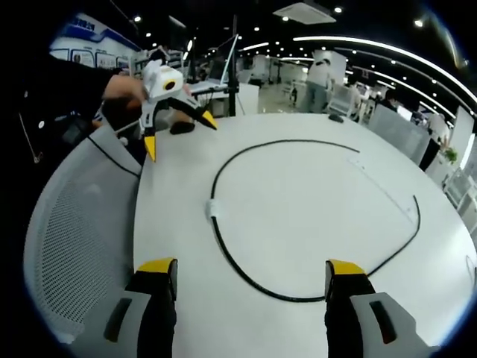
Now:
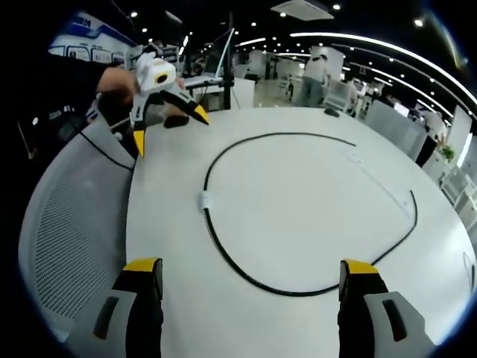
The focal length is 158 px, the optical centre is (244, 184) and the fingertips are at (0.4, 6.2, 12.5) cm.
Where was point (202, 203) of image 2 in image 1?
[209, 212]
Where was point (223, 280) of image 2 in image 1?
[229, 285]
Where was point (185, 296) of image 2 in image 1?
[192, 300]
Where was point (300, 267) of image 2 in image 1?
[304, 273]
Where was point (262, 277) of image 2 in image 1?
[267, 283]
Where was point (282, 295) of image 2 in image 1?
[286, 301]
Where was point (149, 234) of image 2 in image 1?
[157, 240]
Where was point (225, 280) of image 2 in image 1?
[231, 286]
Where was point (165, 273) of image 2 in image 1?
[179, 274]
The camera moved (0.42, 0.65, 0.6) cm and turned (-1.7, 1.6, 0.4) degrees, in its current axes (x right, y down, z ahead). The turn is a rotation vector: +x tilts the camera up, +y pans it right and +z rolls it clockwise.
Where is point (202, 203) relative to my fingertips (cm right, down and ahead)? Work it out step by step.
Match in image 1: (209, 212)
Lens distortion: small
Without the rotation = (209, 212) rotated by (1.7, -1.6, -0.4) degrees = (205, 208)
Shift in y = 208 - 203 = 5 px, too small to triangulate
Depth ≈ 25.7 cm
Right of the camera ≈ -7.0 cm
Down from the camera ≈ 3.2 cm
Offset = (right, down, depth) - fingertips = (-7.0, 3.2, 25.7) - (0.4, 6.2, 12.5) = (-7.4, -3.0, 13.2) cm
Is that point where the fingertips would close? no
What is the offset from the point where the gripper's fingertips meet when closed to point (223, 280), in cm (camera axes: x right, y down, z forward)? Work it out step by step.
Match in image 1: (229, 285)
Lens distortion: too large to triangulate
Depth ≈ 17.0 cm
Right of the camera ≈ -2.6 cm
Down from the camera ≈ 11.9 cm
Offset = (right, down, depth) - fingertips = (-2.6, 11.9, 17.0) - (0.4, 6.2, 12.5) = (-3.0, 5.7, 4.5) cm
Is that point where the fingertips would close? no
